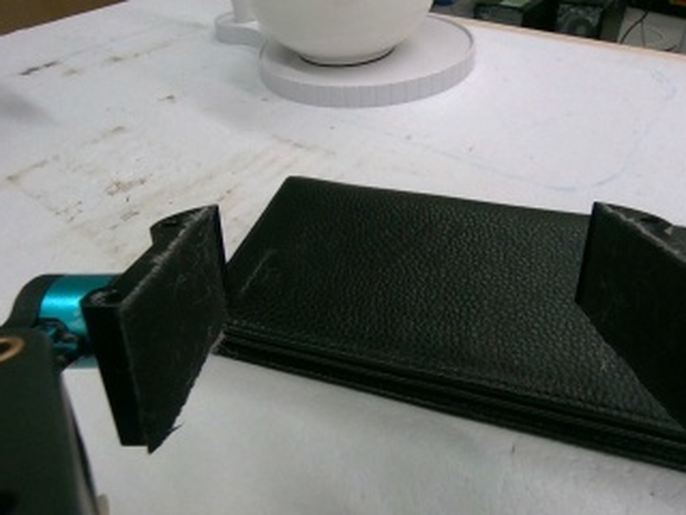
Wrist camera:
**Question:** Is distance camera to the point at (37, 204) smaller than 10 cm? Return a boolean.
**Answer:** false

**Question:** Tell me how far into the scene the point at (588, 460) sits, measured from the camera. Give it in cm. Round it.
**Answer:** 13 cm

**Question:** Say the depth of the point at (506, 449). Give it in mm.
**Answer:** 136 mm

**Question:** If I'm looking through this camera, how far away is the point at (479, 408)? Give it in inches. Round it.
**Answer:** 6 in

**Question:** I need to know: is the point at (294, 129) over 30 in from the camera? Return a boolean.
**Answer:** false

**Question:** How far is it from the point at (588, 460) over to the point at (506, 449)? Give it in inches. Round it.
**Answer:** 1 in

